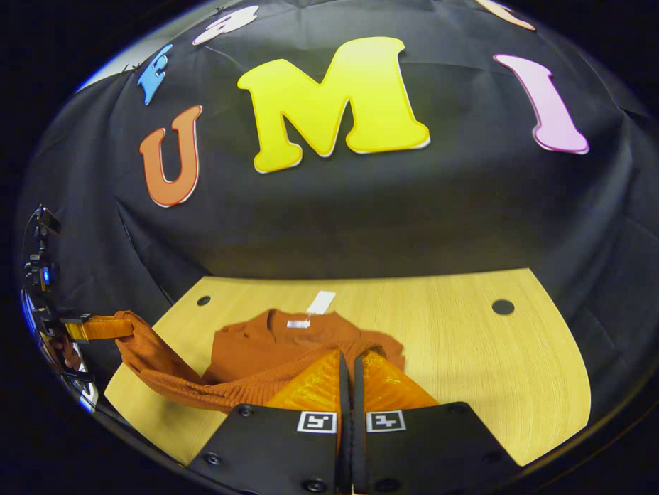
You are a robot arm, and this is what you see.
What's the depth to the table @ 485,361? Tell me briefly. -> It's roughly 284 mm from the lens.
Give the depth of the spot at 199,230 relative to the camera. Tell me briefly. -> It's 597 mm away.
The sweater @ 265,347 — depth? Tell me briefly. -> Depth: 425 mm.
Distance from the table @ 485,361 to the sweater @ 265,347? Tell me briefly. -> 433 mm or so.
